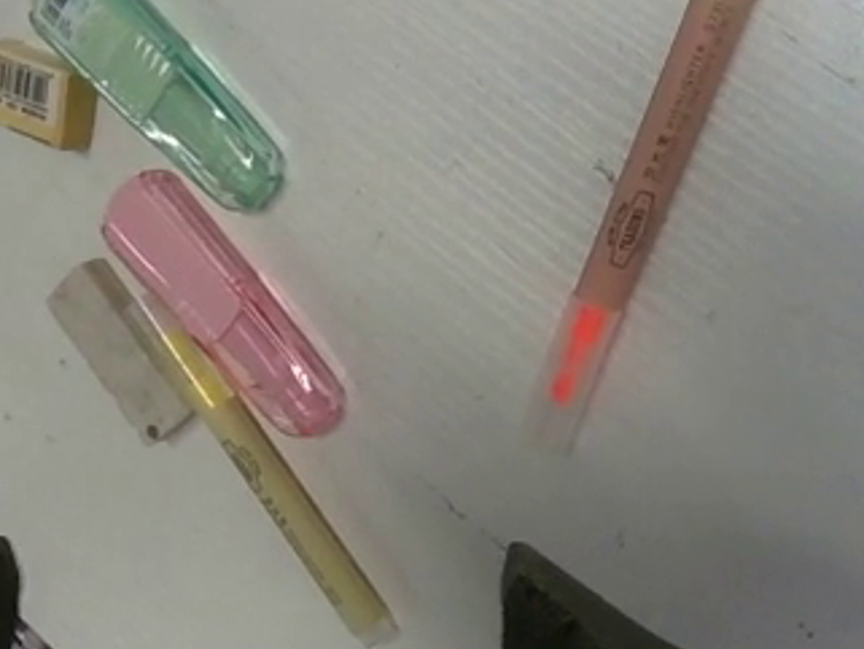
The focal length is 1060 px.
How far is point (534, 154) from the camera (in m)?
0.24
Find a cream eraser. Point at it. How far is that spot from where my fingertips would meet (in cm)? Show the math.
Where the fingertips would meet: pixel (257, 562), depth ≈ 14.9 cm
Cream eraser: pixel (28, 90), depth ≈ 29.1 cm
Forward = object depth - fingertip depth = 29.1 - 14.9 = 14.2 cm
Right of the fingertips ≈ -7.0 cm
Down from the fingertips ≈ -11.5 cm
Straight-line distance = sqrt(forward^2 + right^2 + down^2) = sqrt(14.2^2 + (-7.0)^2 + (-11.5)^2) = 19.6 cm
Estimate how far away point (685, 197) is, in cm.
22.8
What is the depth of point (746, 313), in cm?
23.0
